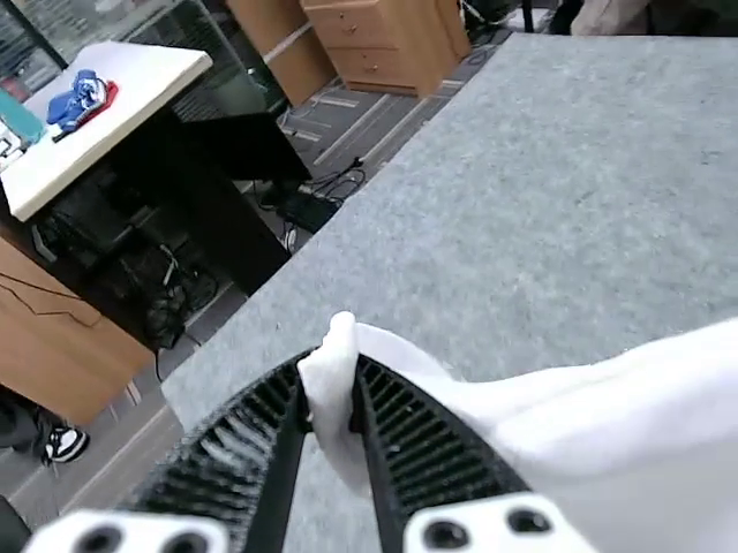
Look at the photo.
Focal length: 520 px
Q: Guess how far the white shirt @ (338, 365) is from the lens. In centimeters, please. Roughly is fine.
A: 12 cm
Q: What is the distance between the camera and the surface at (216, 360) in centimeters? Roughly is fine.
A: 57 cm
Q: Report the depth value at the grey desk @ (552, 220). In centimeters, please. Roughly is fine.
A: 43 cm
